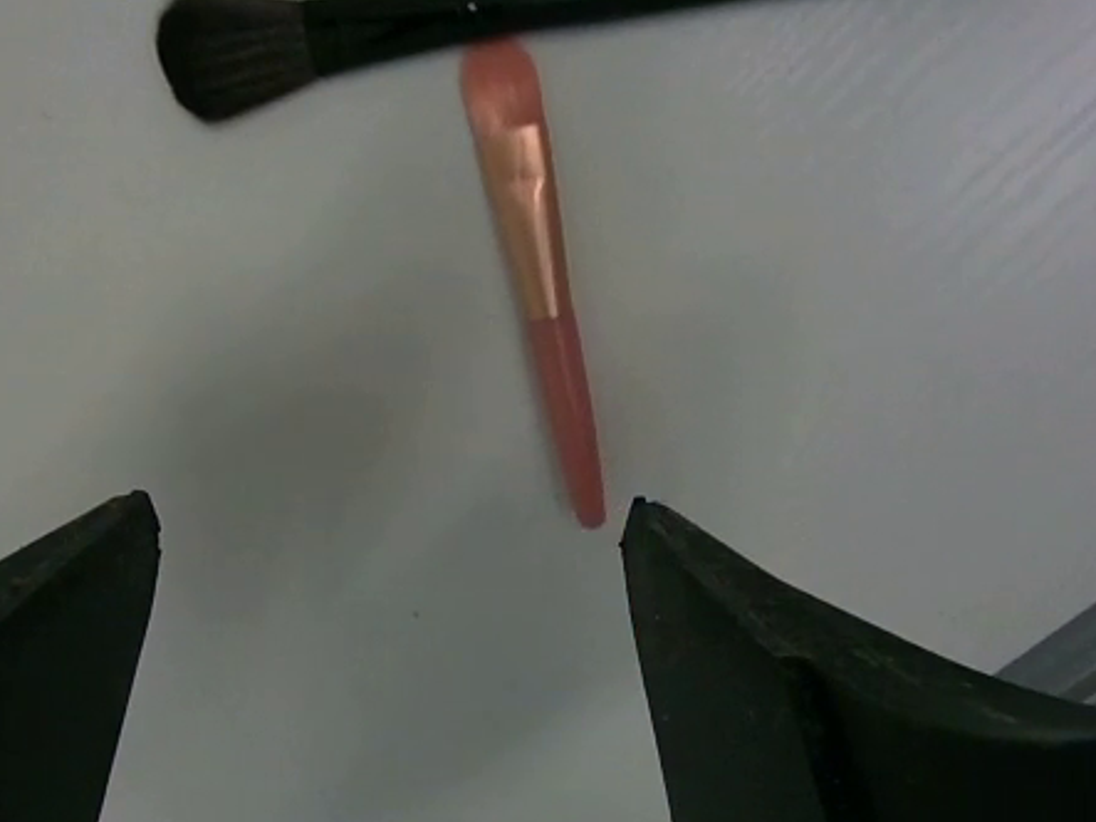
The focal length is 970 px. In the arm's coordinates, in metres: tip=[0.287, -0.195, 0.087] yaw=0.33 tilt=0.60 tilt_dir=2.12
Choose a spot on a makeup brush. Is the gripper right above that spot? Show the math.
Makeup brush: pixel (533, 271)
Going straight down, the gripper lands at: (450, 381)
Gap right in the picture ≈ 0.019 m
Gap up in the picture ≈ 0.026 m
Picture right, in the arm's axes = (cos(yaw), sin(yaw)) = (cos(0.33), sin(0.33)) = (0.946, 0.324)
Picture up, in the arm's axes = (-sin(yaw), cos(yaw)) = (-0.324, 0.946)
Move = gap right × picture right + gap up × picture up = 0.019 × (0.946, 0.324) + 0.026 × (-0.324, 0.946) = (0.010, 0.031) m
New position = tip + move = (0.287, -0.195) + (0.010, 0.031) = (0.297, -0.164) m
Distance to move = √(0.010² + 0.031²) = 0.033 m
Lined up (within 0.02 m)? 0.033 ≥ 0.02, so no
